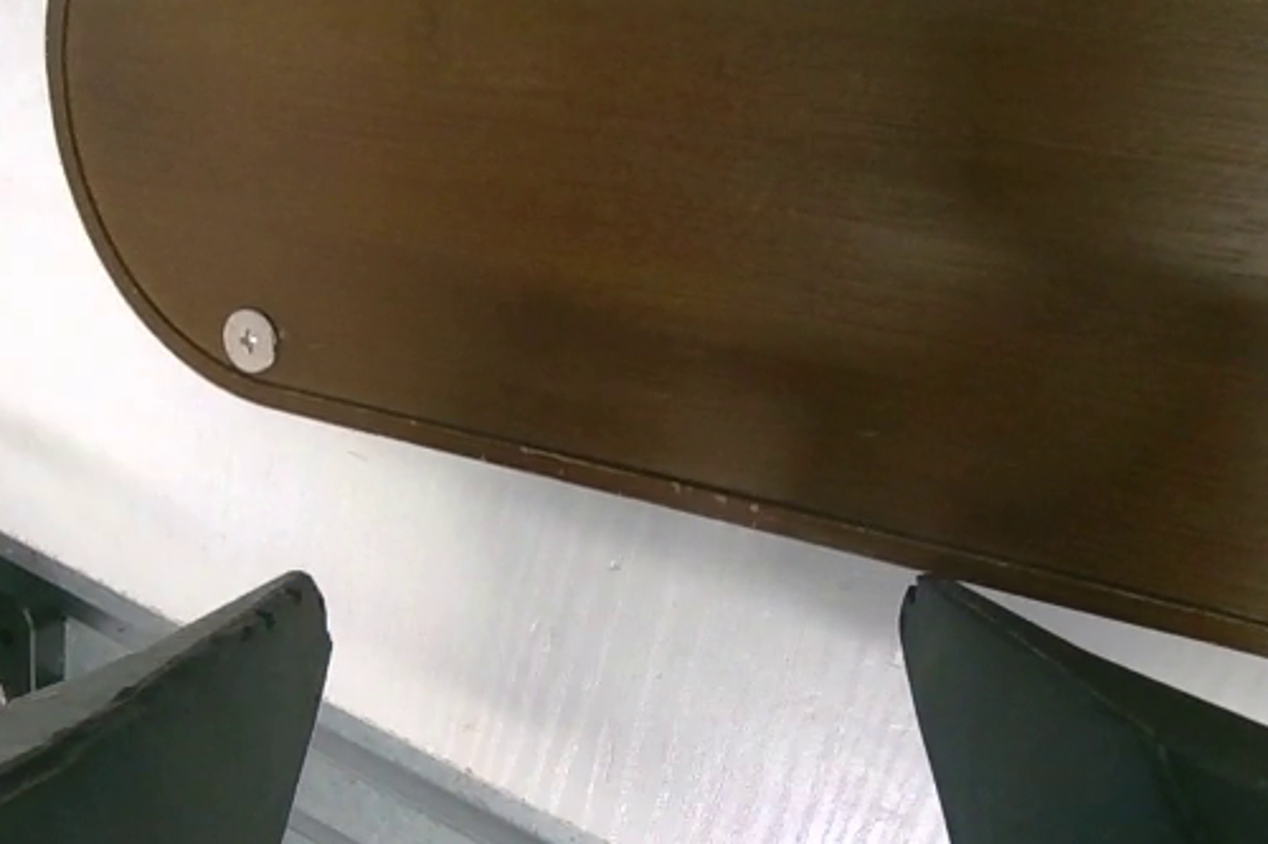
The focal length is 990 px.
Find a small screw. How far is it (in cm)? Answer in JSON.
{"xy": [252, 338], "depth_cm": 19.7}
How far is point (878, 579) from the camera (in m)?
0.170
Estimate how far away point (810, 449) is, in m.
0.160
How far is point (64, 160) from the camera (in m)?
0.202
